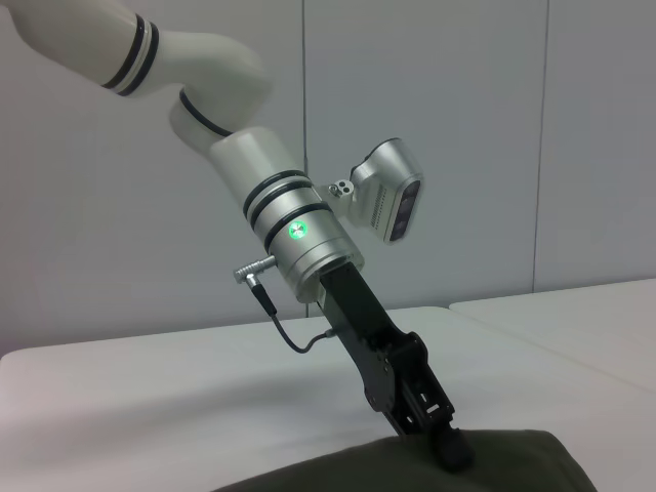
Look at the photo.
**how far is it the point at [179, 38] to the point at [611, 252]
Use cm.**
87.7 centimetres

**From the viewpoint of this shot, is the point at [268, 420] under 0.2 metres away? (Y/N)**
N

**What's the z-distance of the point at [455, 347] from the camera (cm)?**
73.3 centimetres

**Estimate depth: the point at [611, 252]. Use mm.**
1070 millimetres

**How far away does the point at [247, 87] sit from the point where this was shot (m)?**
0.462 metres

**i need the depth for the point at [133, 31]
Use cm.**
40.3 centimetres

